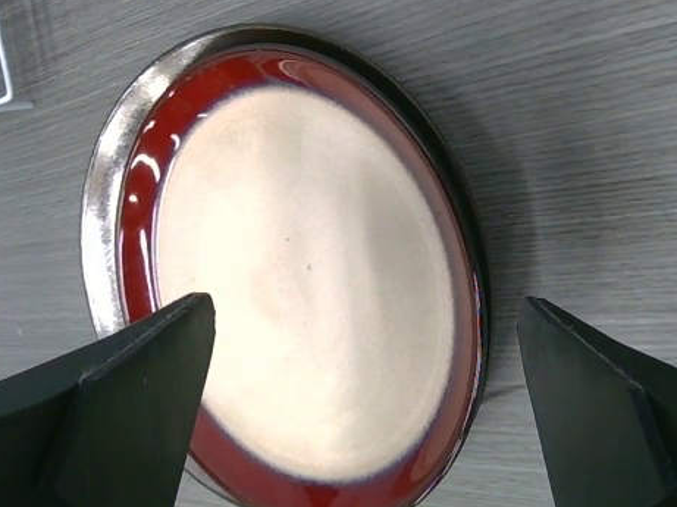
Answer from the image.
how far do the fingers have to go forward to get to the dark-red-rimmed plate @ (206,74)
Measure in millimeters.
124 mm.

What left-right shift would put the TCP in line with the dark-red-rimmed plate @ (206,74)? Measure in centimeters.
6.8 cm left.

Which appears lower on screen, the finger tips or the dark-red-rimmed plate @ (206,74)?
The finger tips.

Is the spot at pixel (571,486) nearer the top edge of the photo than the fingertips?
No.

